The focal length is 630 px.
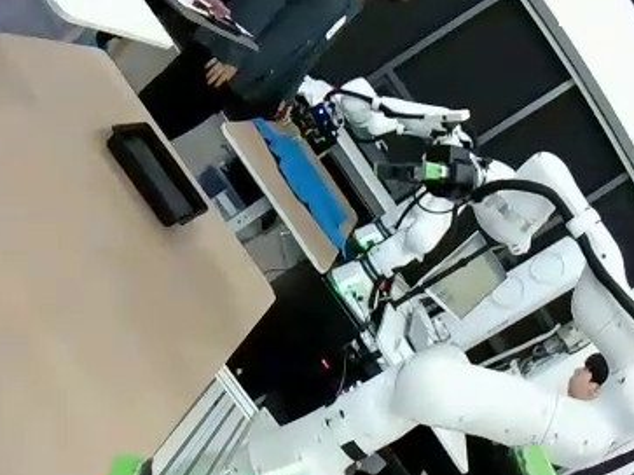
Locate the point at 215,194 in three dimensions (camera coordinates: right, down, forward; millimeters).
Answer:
(-378, -162, 2349)

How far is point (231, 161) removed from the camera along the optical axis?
2.42 meters

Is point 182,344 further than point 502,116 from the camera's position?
No

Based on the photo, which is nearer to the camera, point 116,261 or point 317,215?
point 116,261

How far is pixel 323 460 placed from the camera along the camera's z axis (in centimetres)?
99.0

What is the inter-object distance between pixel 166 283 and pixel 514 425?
0.55 meters

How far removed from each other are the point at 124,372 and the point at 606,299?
28.50 inches

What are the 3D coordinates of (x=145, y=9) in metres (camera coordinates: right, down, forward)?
(-0.468, -0.629, 1.624)

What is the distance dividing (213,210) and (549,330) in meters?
4.28

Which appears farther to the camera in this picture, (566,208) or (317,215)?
(317,215)

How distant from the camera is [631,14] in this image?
4.15 m

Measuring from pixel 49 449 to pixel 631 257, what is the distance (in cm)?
506.9

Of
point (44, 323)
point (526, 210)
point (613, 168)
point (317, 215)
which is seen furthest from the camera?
point (613, 168)

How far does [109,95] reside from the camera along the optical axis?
3.433 ft

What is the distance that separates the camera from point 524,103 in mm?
4616

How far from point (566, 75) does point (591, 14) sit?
0.53 meters

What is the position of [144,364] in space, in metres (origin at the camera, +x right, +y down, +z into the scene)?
(-0.199, 0.143, 0.699)

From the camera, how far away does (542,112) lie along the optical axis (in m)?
4.61

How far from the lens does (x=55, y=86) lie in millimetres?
890

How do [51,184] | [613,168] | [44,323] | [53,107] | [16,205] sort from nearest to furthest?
1. [44,323]
2. [16,205]
3. [51,184]
4. [53,107]
5. [613,168]

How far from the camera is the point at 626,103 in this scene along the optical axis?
4.29m

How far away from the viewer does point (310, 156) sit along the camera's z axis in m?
2.94

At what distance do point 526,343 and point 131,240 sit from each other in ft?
15.07
